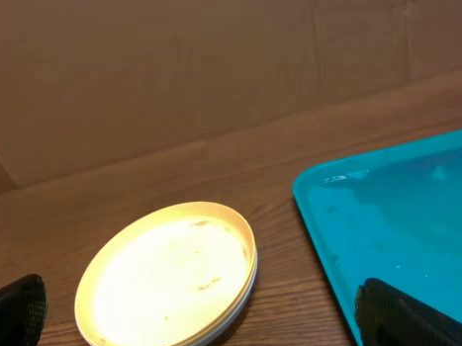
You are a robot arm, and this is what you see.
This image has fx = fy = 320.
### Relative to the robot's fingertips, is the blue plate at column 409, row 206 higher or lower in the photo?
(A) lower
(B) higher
B

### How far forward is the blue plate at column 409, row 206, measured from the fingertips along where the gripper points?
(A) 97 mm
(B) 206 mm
B

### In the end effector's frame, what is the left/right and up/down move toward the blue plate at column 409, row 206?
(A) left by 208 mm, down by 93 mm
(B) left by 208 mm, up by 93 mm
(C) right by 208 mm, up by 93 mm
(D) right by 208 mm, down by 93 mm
D

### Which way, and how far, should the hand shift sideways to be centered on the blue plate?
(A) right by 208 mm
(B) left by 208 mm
A

